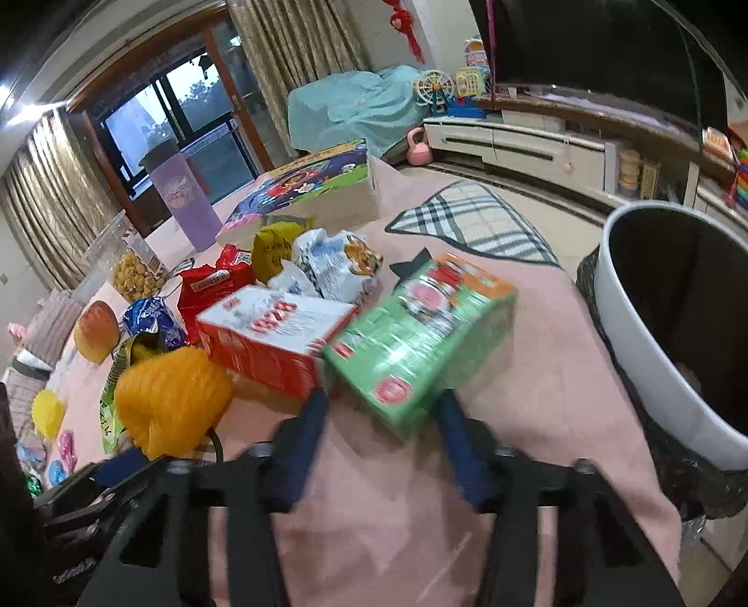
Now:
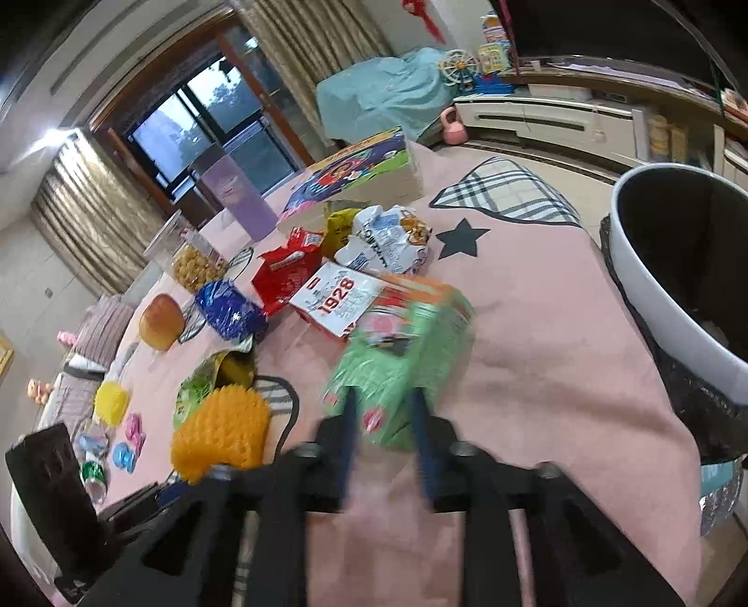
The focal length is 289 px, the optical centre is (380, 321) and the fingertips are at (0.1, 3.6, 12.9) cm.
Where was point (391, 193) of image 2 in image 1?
[344, 211]
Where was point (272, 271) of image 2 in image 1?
[194, 291]
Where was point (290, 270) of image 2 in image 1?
[218, 292]
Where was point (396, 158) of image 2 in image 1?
[353, 173]
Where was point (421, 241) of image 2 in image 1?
[368, 271]
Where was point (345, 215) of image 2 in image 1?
[276, 230]
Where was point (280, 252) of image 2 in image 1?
[204, 270]
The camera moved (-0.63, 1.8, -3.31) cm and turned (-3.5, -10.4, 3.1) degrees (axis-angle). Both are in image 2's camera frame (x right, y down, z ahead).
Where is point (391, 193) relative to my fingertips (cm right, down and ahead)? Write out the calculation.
Match in image 1: (344, 211)
Lens distortion: small
With the camera's turn undone = (344, 211) rotated by (3.5, 10.4, -3.1) degrees = (390, 192)
Parallax in x = 390 - 391 = -1 px, too small to triangulate
Depth: about 28.5 cm
Right of the camera: about 1.2 cm
Down from the camera: about -13.6 cm
From the fingertips = (right, down, depth) - fingertips = (1.2, -13.6, 28.5) - (0.1, 3.6, 12.9) = (1.1, -17.2, 15.6) cm
Is that point where the fingertips would close? no
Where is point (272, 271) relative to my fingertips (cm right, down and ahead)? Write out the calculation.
Match in image 1: (194, 291)
Lens distortion: too large to triangulate
Depth: about 23.3 cm
Right of the camera: about -9.3 cm
Down from the camera: about -4.3 cm
From the fingertips = (right, down, depth) - fingertips = (-9.3, -4.3, 23.3) - (0.1, 3.6, 12.9) = (-9.4, -7.9, 10.4) cm
Is that point where the fingertips would close? no
